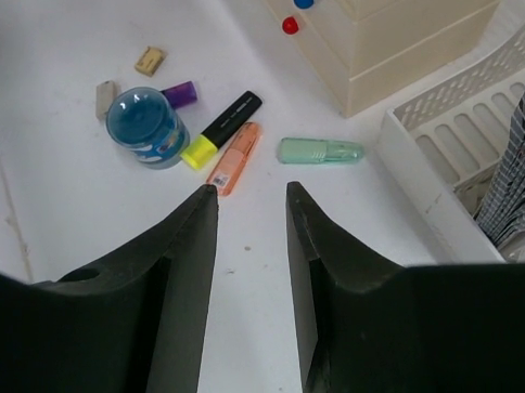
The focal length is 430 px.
Would a gripper nudging the blue bottle at pixel (142, 122) straight to the image's closest side edge push it right or left?
1) right 2) left
=> 2)
Imagine wiping the image blank with a sideways stroke beginning at the right border. Does the blue bottle at pixel (142, 122) vanish ahead of the centre point?
1) yes 2) no
=> 2)
